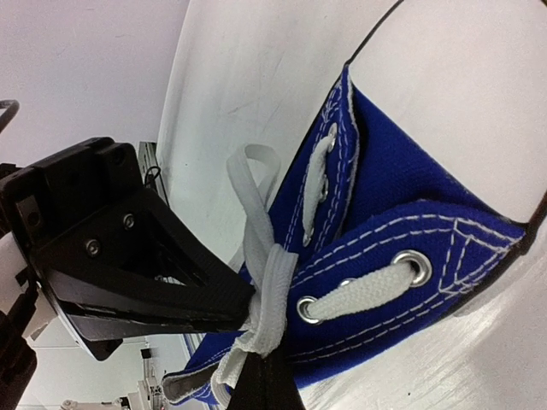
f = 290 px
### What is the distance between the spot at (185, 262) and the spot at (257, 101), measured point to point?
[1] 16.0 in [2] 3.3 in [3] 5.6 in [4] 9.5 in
3

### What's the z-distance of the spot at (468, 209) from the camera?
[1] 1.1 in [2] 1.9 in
2

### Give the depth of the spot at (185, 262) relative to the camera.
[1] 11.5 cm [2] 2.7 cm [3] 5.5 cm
1

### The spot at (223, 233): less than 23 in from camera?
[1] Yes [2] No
1

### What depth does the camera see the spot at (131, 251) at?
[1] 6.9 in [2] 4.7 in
2

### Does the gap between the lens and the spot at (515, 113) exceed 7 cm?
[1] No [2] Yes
1

